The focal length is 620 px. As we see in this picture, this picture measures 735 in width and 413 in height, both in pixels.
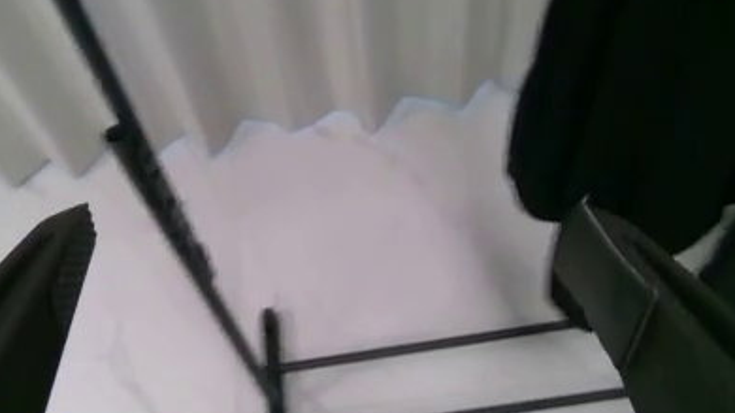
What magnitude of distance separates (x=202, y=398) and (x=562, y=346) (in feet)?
2.250

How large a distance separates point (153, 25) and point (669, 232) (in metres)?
1.058

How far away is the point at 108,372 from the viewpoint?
3.864 feet

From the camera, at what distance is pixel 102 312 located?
126.7 cm

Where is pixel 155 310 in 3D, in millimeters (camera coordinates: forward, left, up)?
(1260, 459, -225)

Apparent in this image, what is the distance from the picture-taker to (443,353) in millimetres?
1171

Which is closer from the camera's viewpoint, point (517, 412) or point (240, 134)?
point (517, 412)

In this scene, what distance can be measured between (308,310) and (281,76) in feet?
1.854

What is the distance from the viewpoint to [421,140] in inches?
59.74

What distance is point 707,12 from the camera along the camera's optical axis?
0.512m

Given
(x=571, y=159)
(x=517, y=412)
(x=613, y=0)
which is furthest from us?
(x=517, y=412)

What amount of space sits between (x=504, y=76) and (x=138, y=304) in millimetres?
1023

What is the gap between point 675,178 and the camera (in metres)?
0.618

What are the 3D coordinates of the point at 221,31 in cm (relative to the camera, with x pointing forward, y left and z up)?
(139.6, 33.9, 40.4)

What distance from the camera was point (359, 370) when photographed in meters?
1.161

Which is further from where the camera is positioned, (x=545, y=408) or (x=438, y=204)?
(x=438, y=204)

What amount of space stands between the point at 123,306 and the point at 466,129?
0.903 m

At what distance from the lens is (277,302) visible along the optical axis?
1.265 meters

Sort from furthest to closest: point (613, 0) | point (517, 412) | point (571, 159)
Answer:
point (517, 412) > point (571, 159) > point (613, 0)

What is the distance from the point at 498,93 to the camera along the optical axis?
5.173 ft

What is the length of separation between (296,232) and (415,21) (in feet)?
1.782

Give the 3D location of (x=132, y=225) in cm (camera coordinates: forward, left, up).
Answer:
(141.4, 56.9, -4.6)
